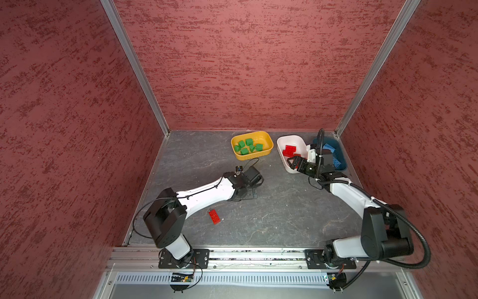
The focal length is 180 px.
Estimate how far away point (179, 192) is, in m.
0.486
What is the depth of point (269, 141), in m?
1.114
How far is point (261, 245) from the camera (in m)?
0.799
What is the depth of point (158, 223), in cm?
45.9
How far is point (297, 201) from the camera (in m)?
0.929
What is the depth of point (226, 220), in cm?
86.4
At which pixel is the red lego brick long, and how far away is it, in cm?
(215, 218), 85.3 cm
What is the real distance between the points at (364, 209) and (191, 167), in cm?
86.4
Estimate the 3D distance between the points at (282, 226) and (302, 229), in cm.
9.3
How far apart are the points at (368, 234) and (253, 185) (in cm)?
37.3
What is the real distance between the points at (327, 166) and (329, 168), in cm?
1.3
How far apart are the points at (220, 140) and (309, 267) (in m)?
0.825
